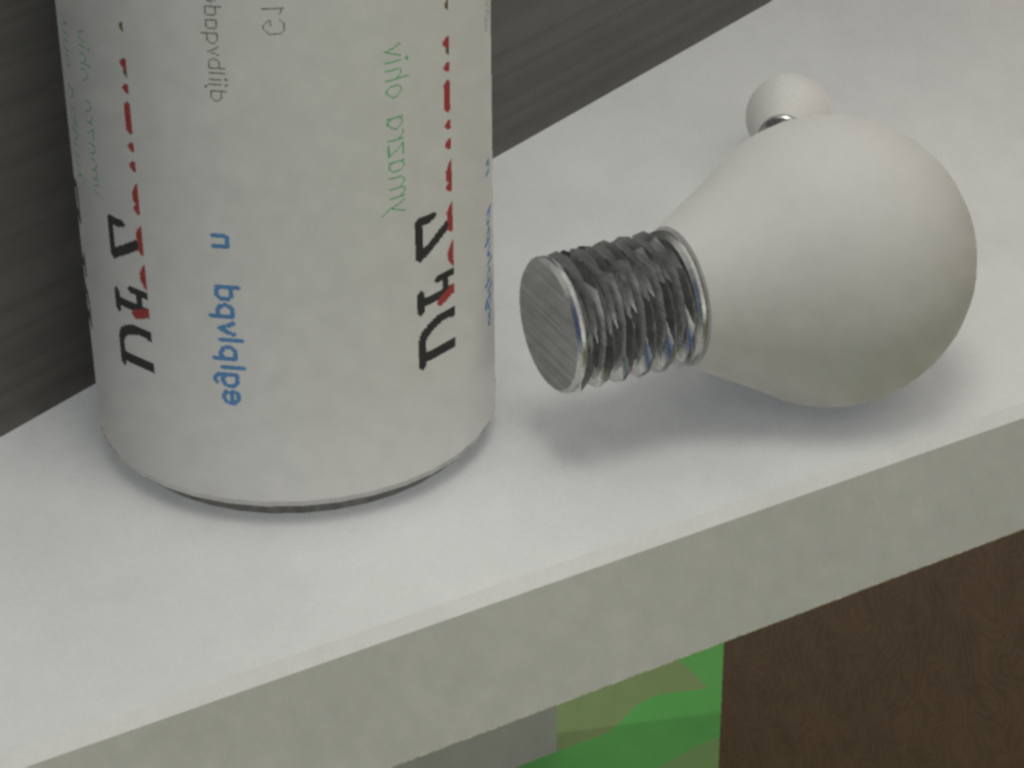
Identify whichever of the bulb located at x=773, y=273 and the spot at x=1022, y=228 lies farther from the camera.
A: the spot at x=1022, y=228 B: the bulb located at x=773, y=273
A: the spot at x=1022, y=228
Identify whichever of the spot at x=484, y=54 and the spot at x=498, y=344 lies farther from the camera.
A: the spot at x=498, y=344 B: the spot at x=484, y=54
A: the spot at x=498, y=344
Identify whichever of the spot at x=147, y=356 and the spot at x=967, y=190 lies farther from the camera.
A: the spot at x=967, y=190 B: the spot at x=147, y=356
A: the spot at x=967, y=190
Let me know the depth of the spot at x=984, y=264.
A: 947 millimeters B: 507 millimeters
B: 507 millimeters
